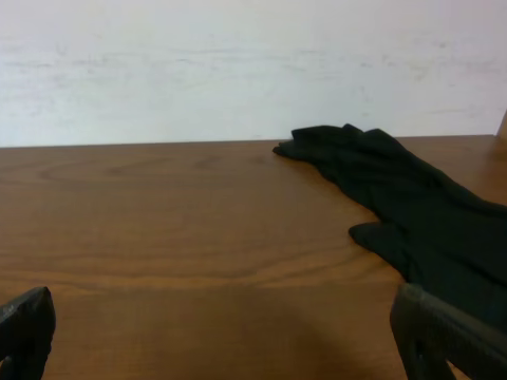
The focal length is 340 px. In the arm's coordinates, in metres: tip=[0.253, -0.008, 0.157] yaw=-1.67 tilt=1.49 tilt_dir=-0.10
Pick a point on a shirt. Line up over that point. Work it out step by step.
Shirt: at (445, 226)
Where the gripper would land: below the picture
Error right in the picture: about 0.248 m
Error up in the picture: about 0.249 m
Picture right, in the arm's axes = (cos(yaw), sin(yaw)) = (cos(-1.67), sin(-1.67)) = (-0.099, -0.995)
Picture up, in the arm's axes = (-sin(yaw), cos(yaw)) = (0.995, -0.099)
Move = error right * picture right + error up * picture up = 0.248 * (-0.099, -0.995) + 0.249 * (0.995, -0.099) = (0.223, -0.271) m
New position = tip + move = (0.253, -0.008) + (0.223, -0.271) = (0.476, -0.279) m
Distance to move = sqrt(0.223^2 + (-0.271)^2) = 0.351 m
Lined up to begin with (within 0.02 m)? 0.351 >= 0.02, so no
